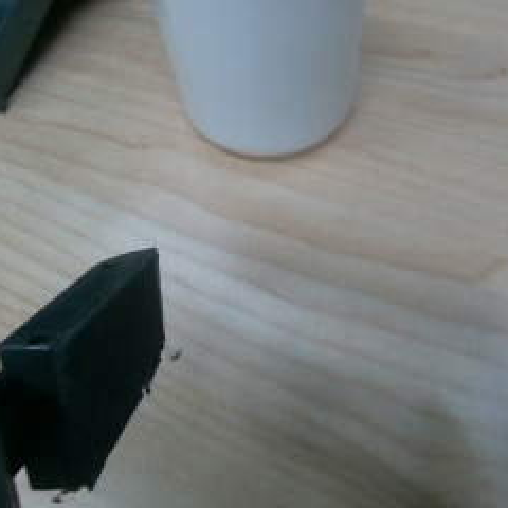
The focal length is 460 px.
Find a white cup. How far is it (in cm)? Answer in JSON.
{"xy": [263, 53], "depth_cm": 12.8}
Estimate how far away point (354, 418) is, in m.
0.12
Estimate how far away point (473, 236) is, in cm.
15.4
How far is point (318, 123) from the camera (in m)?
0.16
